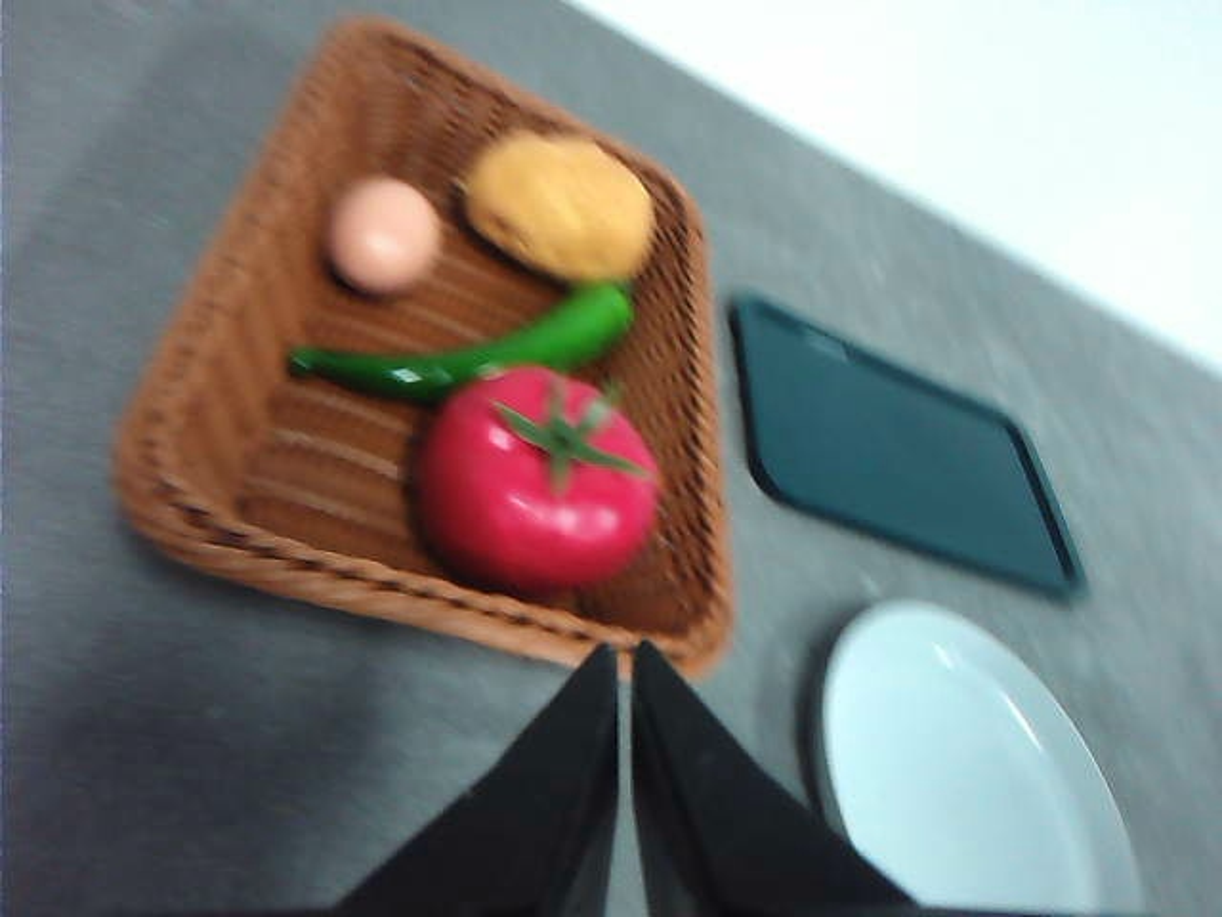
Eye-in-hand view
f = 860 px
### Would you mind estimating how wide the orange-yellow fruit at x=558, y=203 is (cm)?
6.3 centimeters

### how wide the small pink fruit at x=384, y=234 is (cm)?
4.4 centimeters

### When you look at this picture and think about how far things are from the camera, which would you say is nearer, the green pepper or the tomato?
The tomato

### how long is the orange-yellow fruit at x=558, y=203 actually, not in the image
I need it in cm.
9.2 centimeters

